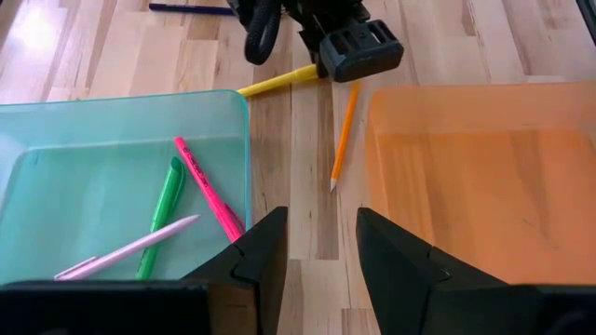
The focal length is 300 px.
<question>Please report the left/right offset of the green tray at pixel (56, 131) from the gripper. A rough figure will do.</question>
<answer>25 centimetres left or so.</answer>
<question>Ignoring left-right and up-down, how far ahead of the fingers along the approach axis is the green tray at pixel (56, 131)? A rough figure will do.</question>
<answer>Something like 19 centimetres.</answer>
